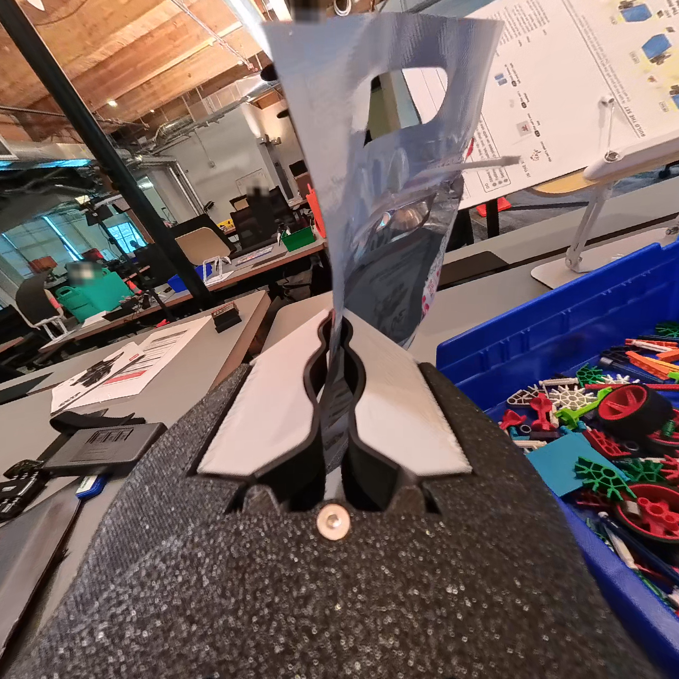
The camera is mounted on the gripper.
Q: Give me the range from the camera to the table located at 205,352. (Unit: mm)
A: About 555mm.
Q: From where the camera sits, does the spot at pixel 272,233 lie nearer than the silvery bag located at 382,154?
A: no
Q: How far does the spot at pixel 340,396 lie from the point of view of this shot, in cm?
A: 14.0cm.
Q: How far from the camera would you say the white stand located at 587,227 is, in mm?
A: Its depth is about 390mm.
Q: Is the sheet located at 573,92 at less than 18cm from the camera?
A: no
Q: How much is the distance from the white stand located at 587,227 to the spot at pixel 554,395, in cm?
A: roughly 26.0cm
